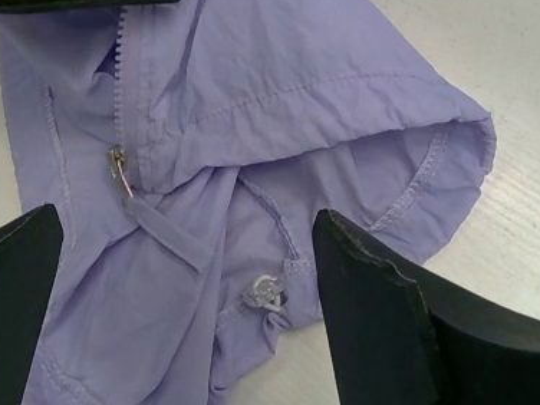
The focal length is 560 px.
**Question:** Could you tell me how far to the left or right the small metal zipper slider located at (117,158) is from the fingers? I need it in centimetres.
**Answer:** left by 3.5 centimetres

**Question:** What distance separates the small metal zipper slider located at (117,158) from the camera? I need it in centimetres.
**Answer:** 25.0 centimetres

